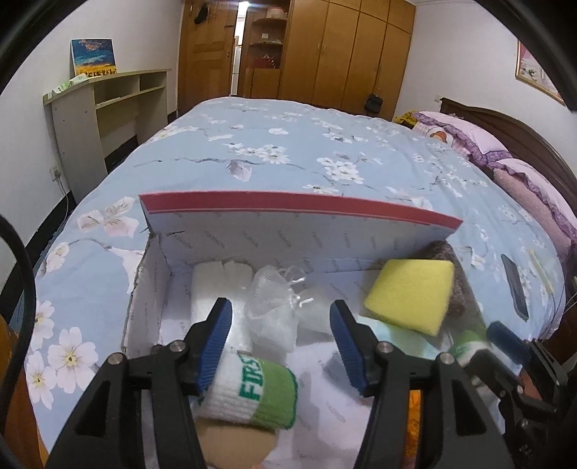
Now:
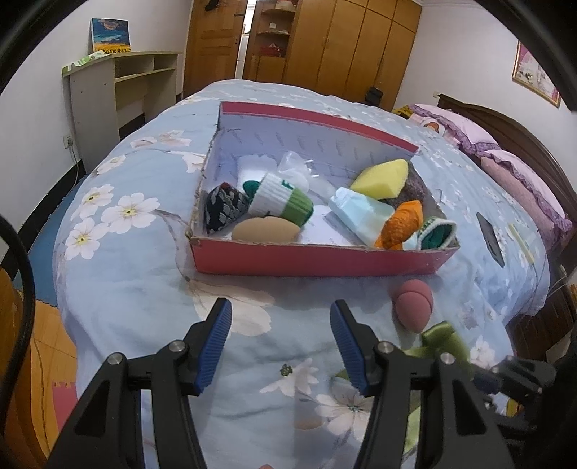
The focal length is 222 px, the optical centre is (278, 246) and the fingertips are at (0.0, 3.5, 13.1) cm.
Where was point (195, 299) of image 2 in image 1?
out of view
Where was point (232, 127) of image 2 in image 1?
[170, 230]
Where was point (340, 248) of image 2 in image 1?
out of view
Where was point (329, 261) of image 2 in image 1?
out of view
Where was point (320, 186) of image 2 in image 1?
[316, 318]
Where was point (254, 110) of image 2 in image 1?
[198, 203]
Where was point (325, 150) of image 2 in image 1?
[326, 245]
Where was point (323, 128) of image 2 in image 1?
[321, 216]
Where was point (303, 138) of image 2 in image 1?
[289, 233]
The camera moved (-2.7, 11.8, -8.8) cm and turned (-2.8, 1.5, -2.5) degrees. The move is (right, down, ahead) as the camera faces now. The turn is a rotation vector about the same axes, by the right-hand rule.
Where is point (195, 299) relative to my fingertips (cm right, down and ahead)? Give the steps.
In image 1: out of view, so can't triangulate
Depth by eye ≈ 15.6 cm
Right of the camera ≈ -6.3 cm
Down from the camera ≈ 4.1 cm
From the fingertips = (right, down, depth) - fingertips = (-6.3, 4.1, 15.6) - (0.0, 3.5, 13.1) = (-6.3, 0.6, 2.5) cm
Between the fingers? no
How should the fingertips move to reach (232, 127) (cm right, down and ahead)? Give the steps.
In image 1: (170, 230)
Lens distortion: too large to triangulate
Depth by eye ≈ 23.1 cm
Right of the camera ≈ -5.5 cm
Down from the camera ≈ -14.0 cm
From the fingertips = (right, down, depth) - fingertips = (-5.5, -14.0, 23.1) - (0.0, 3.5, 13.1) = (-5.5, -17.5, 10.0) cm
Between the fingers? no
